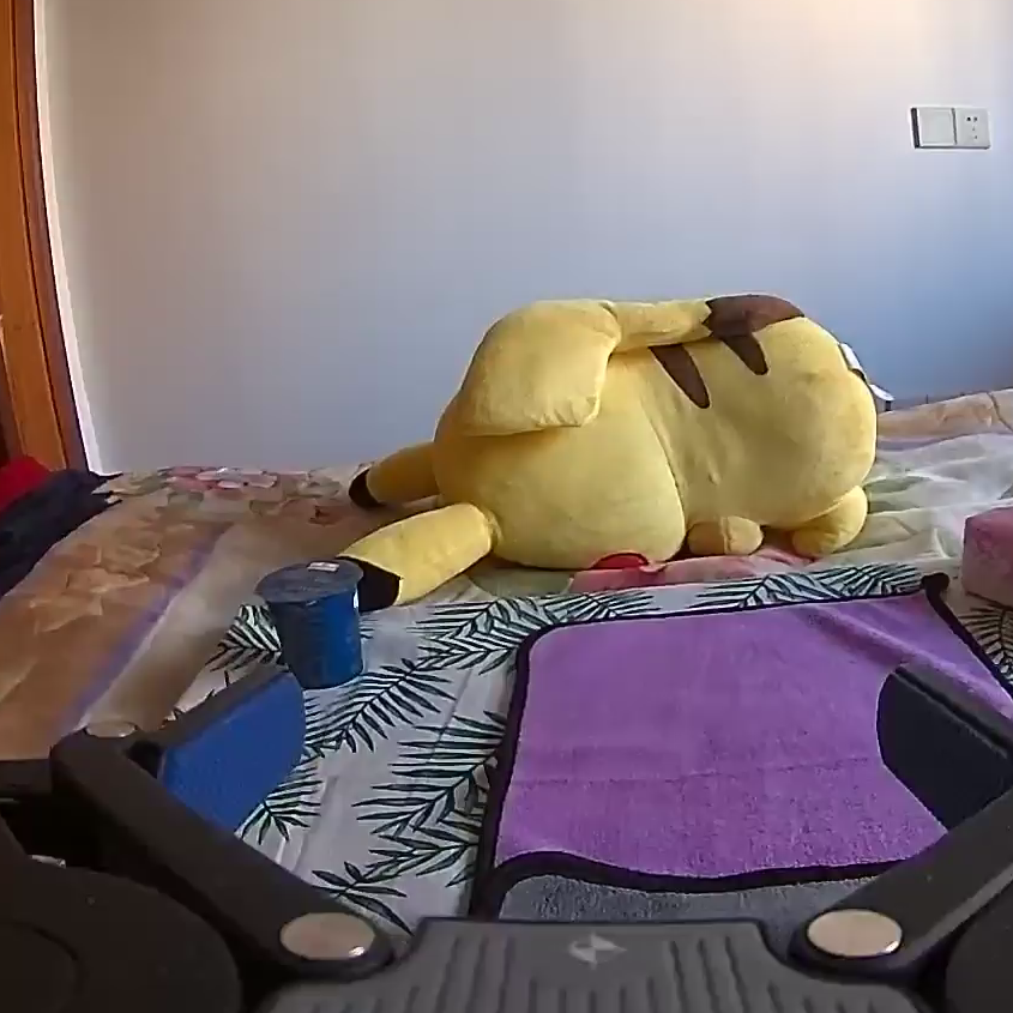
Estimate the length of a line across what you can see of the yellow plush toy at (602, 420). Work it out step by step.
True size ≈ 21.3 cm
Endpoints: (588, 301), (618, 552)
Size in pixels = √((618 - 588)² + (552 - 301)²) = 253 px
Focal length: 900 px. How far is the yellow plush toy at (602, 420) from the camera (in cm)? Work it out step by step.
Distance = focal length × true size / size in pixels = 900 × 21.3 / 253 = 75.8 cm
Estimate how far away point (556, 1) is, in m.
1.574
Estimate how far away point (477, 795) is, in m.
0.427
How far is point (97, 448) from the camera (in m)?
1.815
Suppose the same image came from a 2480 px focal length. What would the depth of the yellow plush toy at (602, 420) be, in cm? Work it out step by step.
Distance = focal length × true size / size in pixels = 2480 × 21.3 / 253 = 208.8 cm
